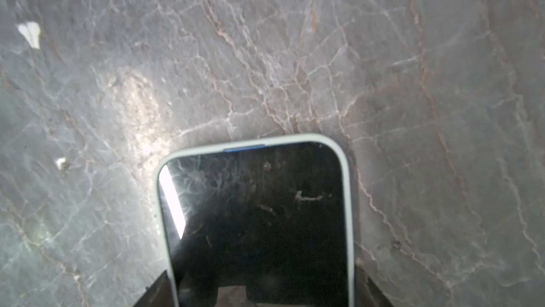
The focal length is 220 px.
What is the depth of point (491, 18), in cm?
8.3
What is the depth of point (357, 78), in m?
0.09
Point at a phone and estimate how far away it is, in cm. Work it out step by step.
Pixel: (254, 201)
Edges: (167, 256), (353, 244)
Span in pixels = √((353 − 167)² + (256 − 244)²) = 186 px
Actual span ≈ 7.6 cm
Depth = focal length × actual span ÷ span in pixels = 220 × 7.6 ÷ 186 = 9.0 cm
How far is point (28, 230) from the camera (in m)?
0.10
